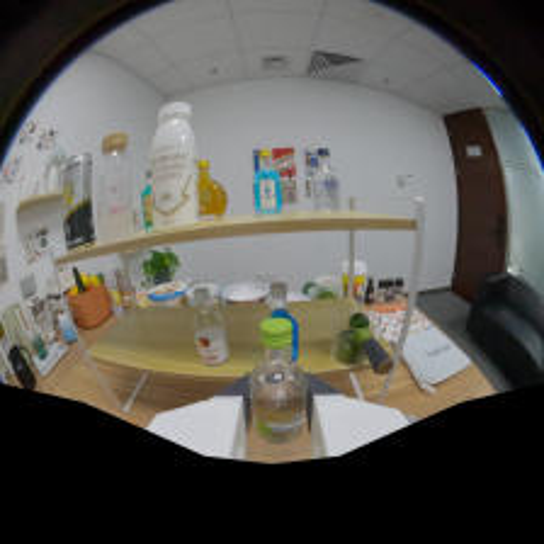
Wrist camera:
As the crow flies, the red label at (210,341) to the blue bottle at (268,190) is 20.6 centimetres.
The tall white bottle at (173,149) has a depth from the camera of 16.4 centimetres.
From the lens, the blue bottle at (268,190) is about 27.2 centimetres away.
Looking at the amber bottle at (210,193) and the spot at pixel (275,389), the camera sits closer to the spot at pixel (275,389).
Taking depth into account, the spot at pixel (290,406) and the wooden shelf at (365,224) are 15.3 centimetres apart.
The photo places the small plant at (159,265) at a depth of 134.4 centimetres.
